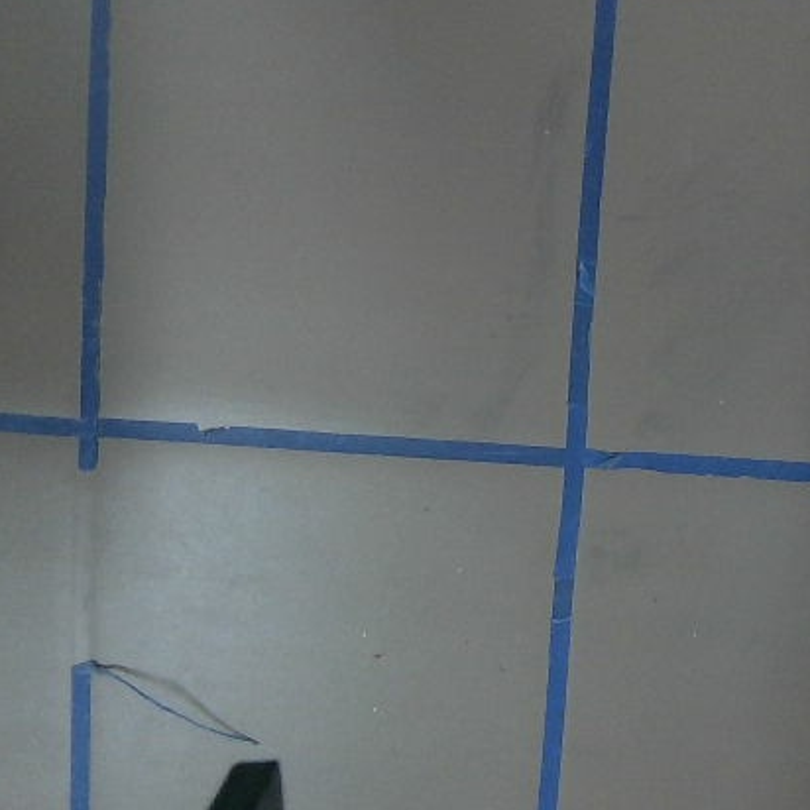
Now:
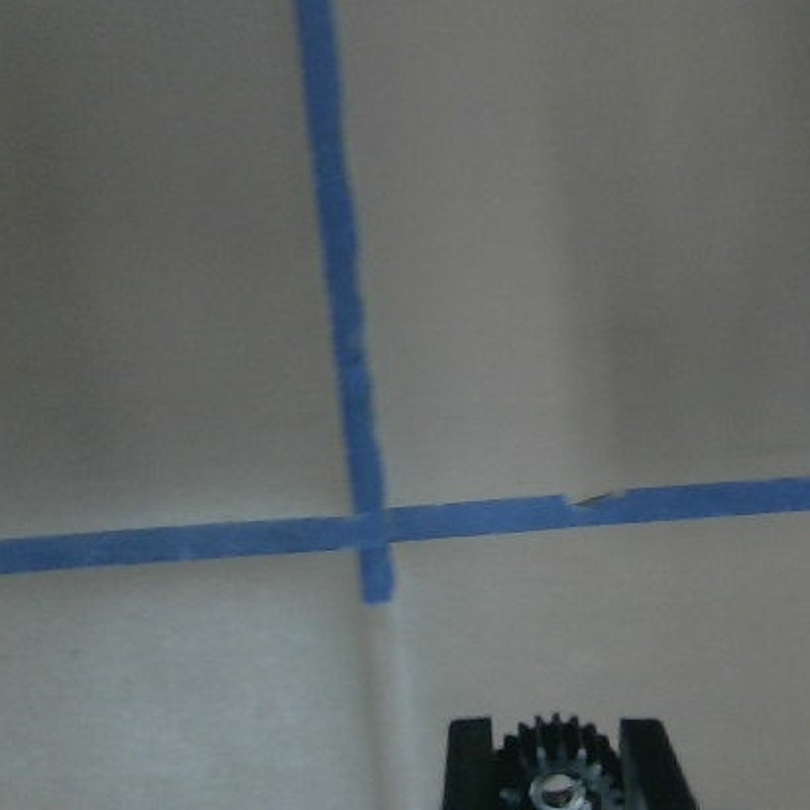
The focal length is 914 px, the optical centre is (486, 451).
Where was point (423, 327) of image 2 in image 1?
[131, 324]
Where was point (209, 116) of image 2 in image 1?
[34, 201]
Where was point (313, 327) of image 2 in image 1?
[74, 315]
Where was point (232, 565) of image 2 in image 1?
[15, 438]
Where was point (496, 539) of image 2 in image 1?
[159, 445]
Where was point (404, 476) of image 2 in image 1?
[113, 403]
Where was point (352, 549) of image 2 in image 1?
[80, 439]
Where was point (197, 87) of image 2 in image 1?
[30, 186]
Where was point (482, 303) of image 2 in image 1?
[163, 315]
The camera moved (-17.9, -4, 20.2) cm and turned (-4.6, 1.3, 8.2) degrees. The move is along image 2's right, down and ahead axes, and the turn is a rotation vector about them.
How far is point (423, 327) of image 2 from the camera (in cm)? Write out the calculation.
Same point in image 1: (131, 324)
Lens distortion: small
With the camera's turn undone = (131, 324) rotated by (4.6, -1.3, -8.2) degrees = (82, 302)
Shift in x = 82 − 423 = -341 px
Pixels from centre = 82 − 486 = -404 px
Depth = (focal length × move right − pixels from centre × move ahead) ÷ shift = (914 × (-17.9) − (-404) × 20.2) ÷ (-341) = (-16360.6 − (-8160.8)) ÷ (-341) = -8199.8 ÷ (-341) = 24.0 cm
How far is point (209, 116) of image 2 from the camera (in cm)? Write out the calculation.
Same point in image 1: (34, 201)
Lens distortion: small
With the camera's turn undone = (34, 201) rotated by (4.6, -1.3, -8.2) degrees = (-40, 189)
Shift in x = -40 − 209 = -249 px
Pixels from centre = -40 − 486 = -526 px
Depth = (focal length × move right − pixels from centre × move ahead) ÷ shift = (914 × (-17.9) − (-526) × 20.2) ÷ (-249) = (-16360.6 − (-10625.2)) ÷ (-249) = -5735.4 ÷ (-249) = 23.0 cm
